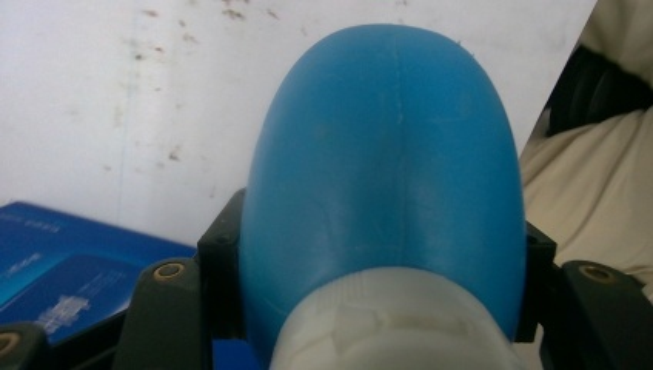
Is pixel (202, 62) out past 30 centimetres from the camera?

no

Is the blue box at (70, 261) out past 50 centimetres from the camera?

no

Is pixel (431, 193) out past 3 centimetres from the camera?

yes

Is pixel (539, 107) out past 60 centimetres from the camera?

no

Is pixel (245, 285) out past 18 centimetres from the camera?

no

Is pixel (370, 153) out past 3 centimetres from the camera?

yes

